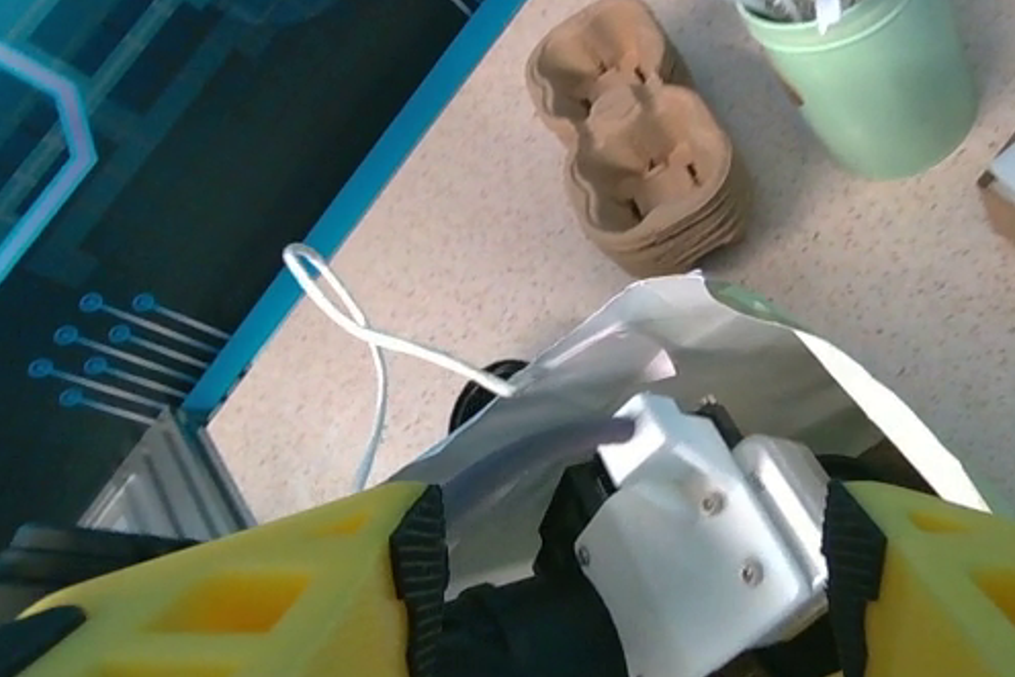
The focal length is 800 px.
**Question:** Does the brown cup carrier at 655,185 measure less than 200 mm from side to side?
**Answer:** yes

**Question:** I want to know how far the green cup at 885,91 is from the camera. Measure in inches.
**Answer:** It's about 17.5 in away.

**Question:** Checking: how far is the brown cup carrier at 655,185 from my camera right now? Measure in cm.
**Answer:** Depth: 54.3 cm.

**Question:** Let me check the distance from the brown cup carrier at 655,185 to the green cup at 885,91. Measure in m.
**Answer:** Looks like 0.165 m.

